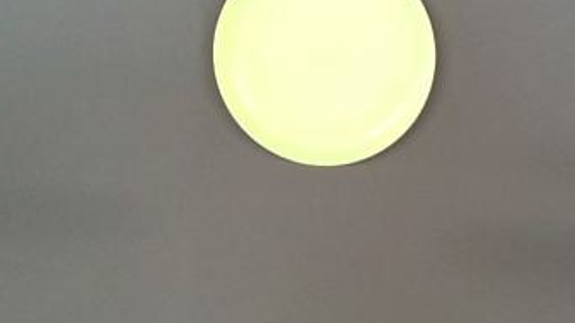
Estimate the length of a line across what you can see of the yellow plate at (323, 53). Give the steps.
Physical size ≈ 18.4 cm
Edge pixels: (214, 54), (434, 54)
Apparent size = 434 - 214 = 220 px
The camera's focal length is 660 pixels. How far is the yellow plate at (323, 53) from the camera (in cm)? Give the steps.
Depth = focal length · physical size / apparent size = 660 · 18.4 / 220 = 55.2 cm
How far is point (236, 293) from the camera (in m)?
0.614
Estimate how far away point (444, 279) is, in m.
0.608
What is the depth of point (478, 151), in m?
0.581
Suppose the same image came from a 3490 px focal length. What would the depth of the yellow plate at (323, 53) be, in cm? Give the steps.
Depth = focal length · physical size / apparent size = 3490 · 18.4 / 220 = 291.9 cm
